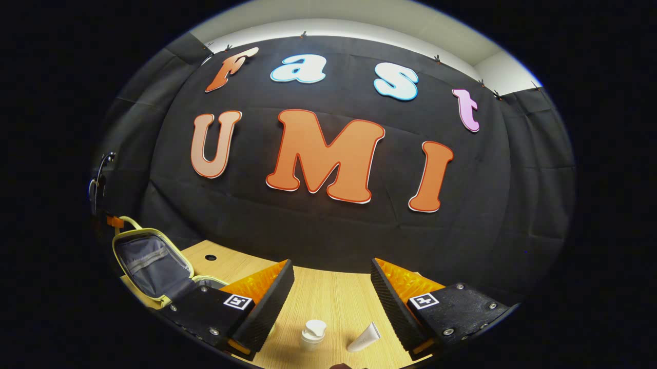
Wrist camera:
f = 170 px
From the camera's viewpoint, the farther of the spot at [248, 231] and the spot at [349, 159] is the spot at [248, 231].
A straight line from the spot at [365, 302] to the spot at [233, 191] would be 66.2 cm long.
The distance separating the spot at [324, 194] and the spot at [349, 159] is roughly 14.5 cm.
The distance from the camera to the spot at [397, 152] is 49.7 cm.
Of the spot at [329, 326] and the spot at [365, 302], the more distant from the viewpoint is the spot at [365, 302].
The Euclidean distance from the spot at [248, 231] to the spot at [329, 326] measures 48.1 cm.
